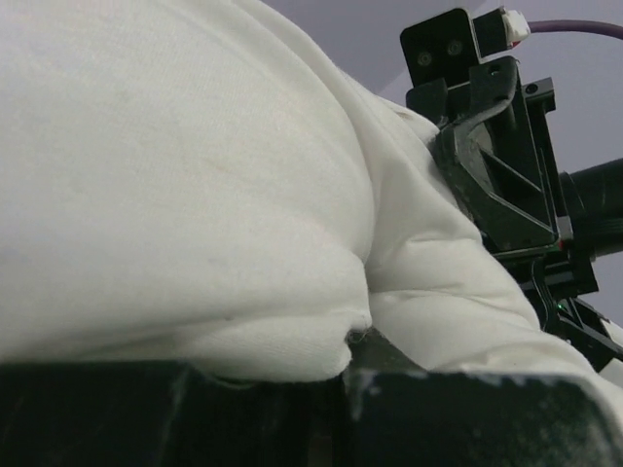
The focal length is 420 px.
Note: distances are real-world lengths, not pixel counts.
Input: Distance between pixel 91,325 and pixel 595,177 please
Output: 26.3 centimeters
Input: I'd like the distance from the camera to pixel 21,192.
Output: 6.8 centimeters
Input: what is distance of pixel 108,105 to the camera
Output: 7.9 centimeters
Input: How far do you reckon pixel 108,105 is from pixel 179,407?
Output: 6.3 centimeters
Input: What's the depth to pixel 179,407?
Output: 3.4 centimeters
